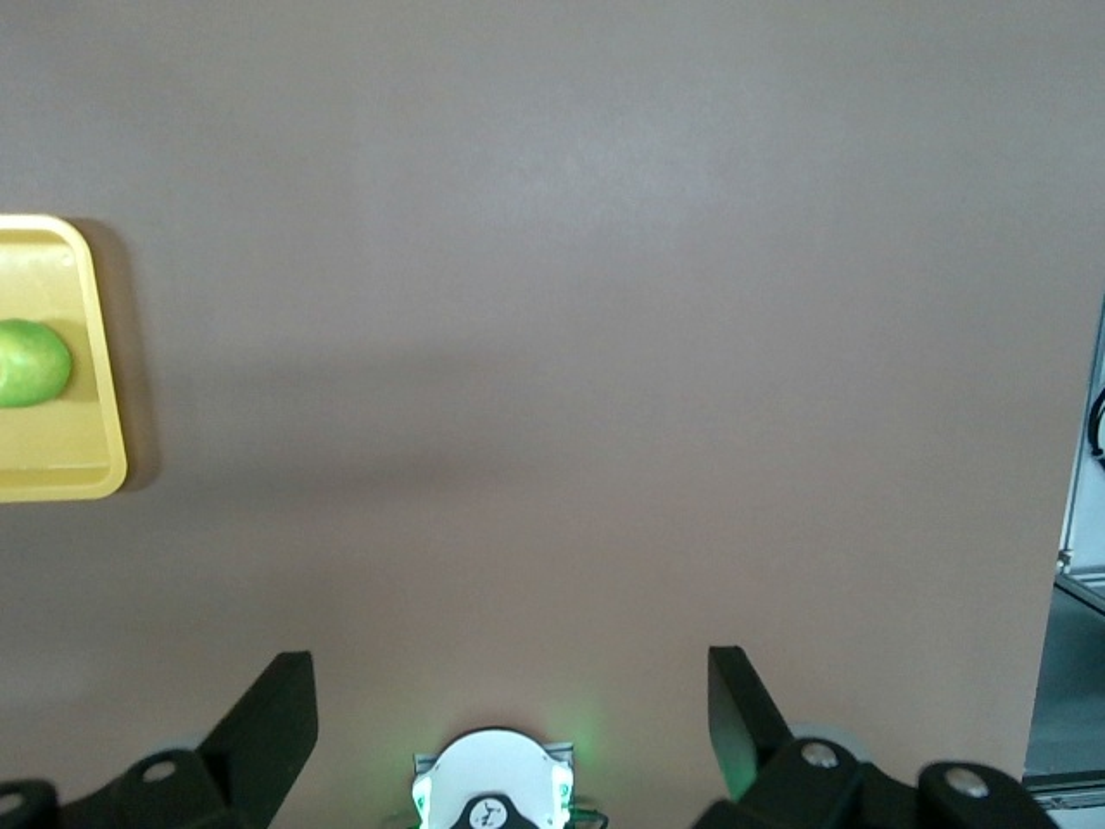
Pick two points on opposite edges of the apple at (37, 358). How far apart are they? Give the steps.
Actual span ≈ 7.1 cm
Edges: (37, 323), (37, 403)
Span in pixels = 403 - 323 = 80 px
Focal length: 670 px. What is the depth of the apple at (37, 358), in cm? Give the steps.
Depth = focal length × actual span / span in pixels = 670 × 7.1 / 80 = 59.5 cm
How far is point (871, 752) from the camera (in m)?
0.832
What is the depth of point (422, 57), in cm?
59.8
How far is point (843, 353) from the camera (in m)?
0.699
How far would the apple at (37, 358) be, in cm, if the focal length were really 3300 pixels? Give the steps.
Depth = focal length × actual span / span in pixels = 3300 × 7.1 / 80 = 292.9 cm
